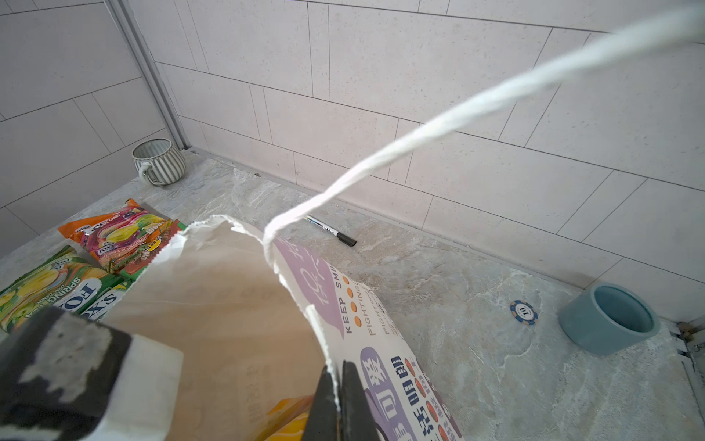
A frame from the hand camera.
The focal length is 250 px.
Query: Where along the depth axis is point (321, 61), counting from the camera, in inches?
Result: 17.0 inches
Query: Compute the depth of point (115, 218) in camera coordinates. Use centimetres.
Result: 48.6 centimetres
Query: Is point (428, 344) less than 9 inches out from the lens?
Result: no
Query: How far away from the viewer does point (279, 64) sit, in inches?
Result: 18.5 inches
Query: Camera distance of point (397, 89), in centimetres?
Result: 40.4 centimetres
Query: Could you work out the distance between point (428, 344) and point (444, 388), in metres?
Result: 0.057 metres
